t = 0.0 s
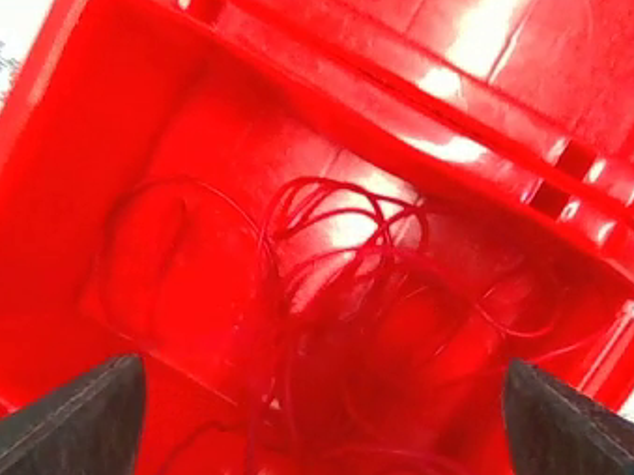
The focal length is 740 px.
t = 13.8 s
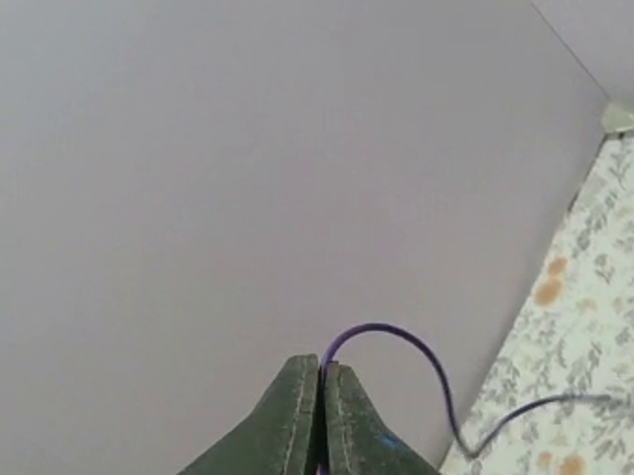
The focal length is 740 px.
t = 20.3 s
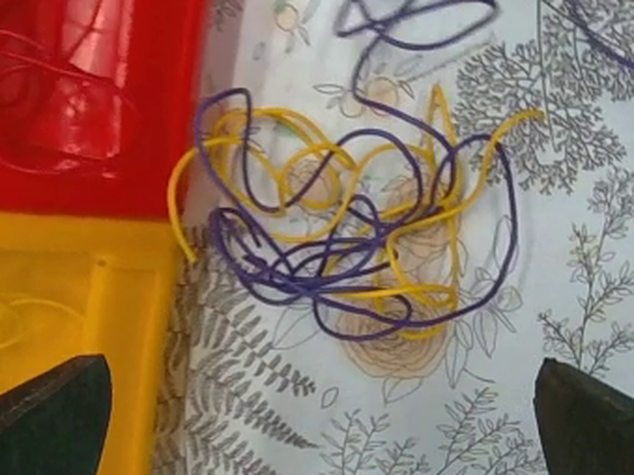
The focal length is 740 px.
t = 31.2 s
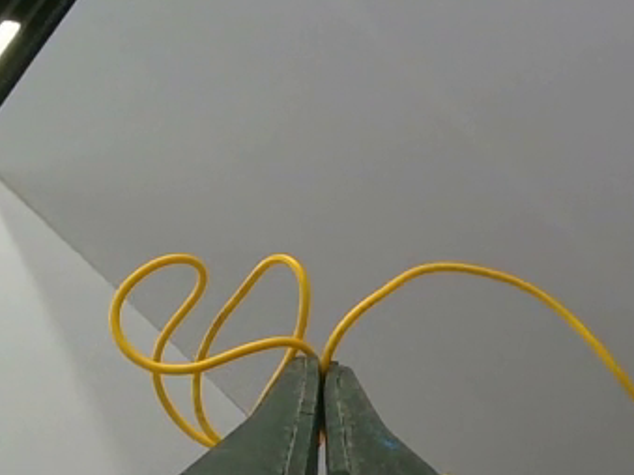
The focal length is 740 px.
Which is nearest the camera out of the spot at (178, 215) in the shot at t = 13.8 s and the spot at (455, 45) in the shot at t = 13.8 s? The spot at (178, 215) in the shot at t = 13.8 s.
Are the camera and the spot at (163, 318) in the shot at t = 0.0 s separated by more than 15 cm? Yep.
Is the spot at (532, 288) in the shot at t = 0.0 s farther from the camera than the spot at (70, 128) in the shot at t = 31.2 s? Nope.
